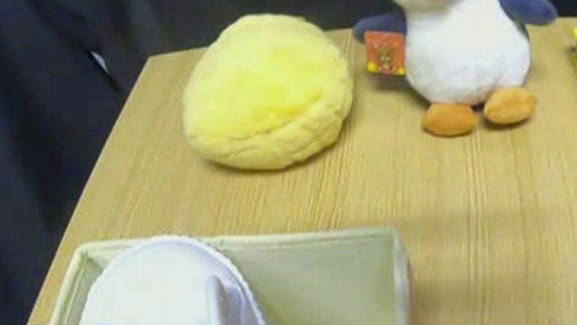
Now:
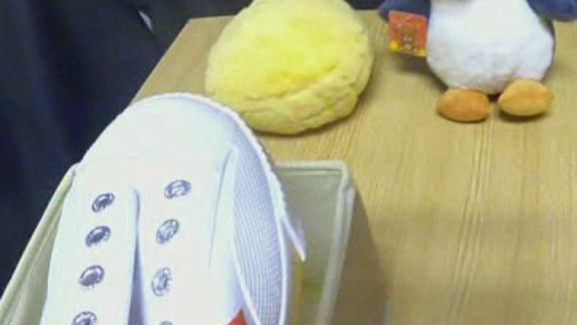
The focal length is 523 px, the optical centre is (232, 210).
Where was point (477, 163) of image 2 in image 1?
[470, 176]
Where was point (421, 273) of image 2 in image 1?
[437, 295]
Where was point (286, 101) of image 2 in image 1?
[273, 137]
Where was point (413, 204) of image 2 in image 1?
[415, 227]
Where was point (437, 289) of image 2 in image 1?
[456, 308]
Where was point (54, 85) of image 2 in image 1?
[17, 143]
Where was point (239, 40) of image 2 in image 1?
[216, 78]
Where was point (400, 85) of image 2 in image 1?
[382, 104]
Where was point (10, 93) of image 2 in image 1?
out of view
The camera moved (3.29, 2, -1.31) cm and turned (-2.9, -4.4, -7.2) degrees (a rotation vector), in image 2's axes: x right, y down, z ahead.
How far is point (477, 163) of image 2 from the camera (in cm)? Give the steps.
In image 1: (470, 176)
Lens distortion: too large to triangulate
Depth ≈ 41.6 cm
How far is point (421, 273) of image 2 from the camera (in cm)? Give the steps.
In image 1: (437, 295)
Lens distortion: too large to triangulate
Depth ≈ 37.5 cm
